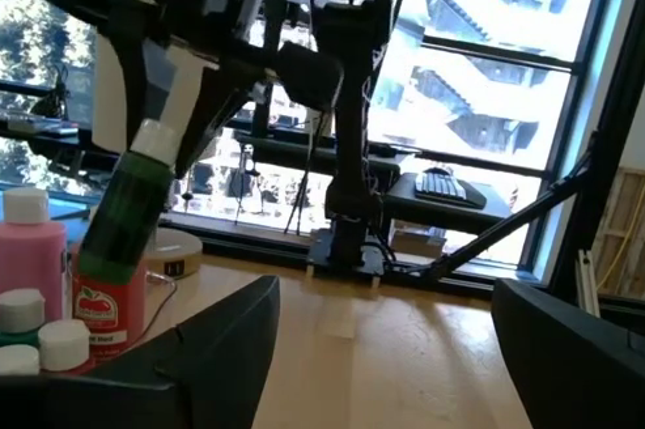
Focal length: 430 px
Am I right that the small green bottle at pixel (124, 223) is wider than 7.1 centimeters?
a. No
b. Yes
a. No
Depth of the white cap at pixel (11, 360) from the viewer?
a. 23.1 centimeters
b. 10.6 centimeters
a. 23.1 centimeters
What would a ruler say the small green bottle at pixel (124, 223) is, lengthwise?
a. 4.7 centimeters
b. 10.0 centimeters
b. 10.0 centimeters
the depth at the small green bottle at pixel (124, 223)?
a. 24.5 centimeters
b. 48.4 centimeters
a. 24.5 centimeters
